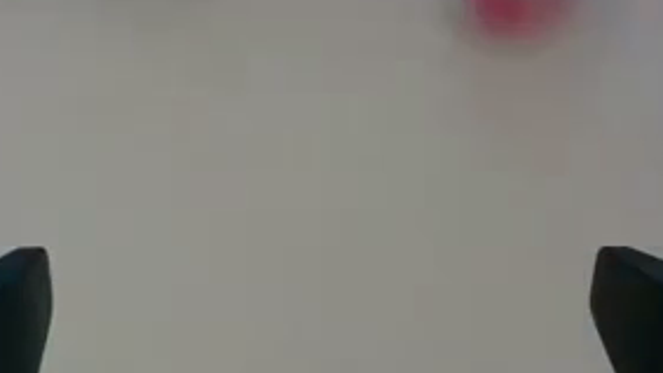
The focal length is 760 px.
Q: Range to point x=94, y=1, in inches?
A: 16.9 inches.
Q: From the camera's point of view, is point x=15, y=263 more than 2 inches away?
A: Yes.
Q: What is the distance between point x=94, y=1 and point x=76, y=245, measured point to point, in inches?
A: 5.7 inches.
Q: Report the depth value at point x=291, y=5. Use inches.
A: 16.4 inches.
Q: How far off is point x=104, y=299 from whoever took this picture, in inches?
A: 14.9 inches.
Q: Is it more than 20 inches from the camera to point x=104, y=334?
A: No.
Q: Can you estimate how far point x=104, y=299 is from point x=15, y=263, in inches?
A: 11.7 inches.
